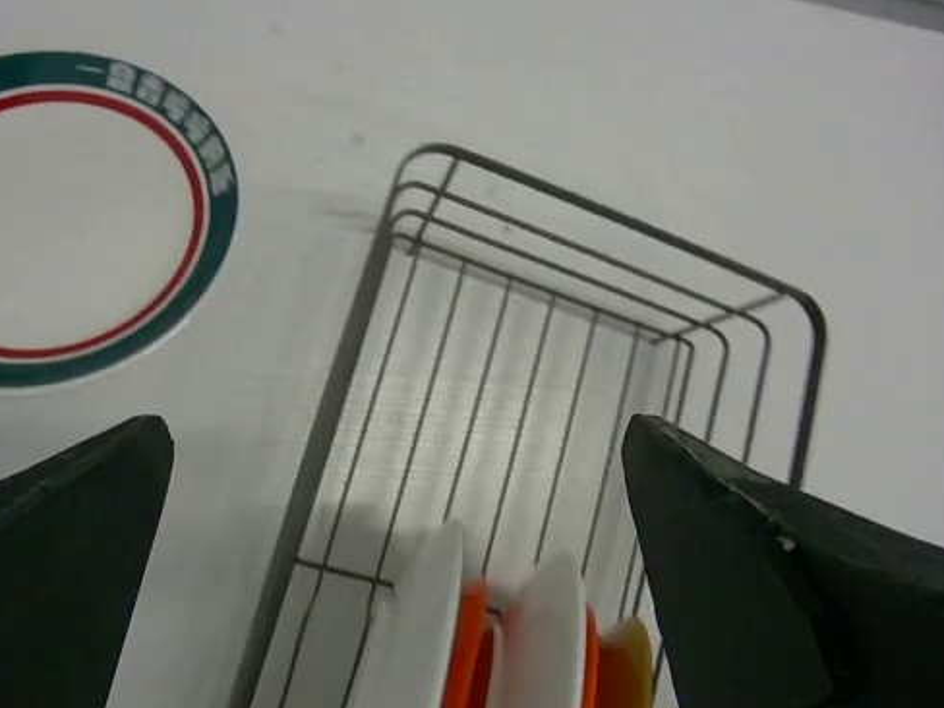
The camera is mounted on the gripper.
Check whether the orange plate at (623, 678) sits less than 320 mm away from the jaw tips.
yes
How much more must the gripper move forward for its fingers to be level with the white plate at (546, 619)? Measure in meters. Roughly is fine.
0.03 m along the approach axis.
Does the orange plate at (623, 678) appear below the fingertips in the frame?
Yes.
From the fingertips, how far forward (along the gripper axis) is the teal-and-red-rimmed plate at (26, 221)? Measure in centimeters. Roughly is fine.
About 22 cm, forward only.
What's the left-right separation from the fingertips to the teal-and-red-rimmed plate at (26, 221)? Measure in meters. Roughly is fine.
I'd say 0.20 m to the left.
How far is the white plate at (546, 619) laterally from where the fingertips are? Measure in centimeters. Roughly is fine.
Estimate: 6 cm to the right.
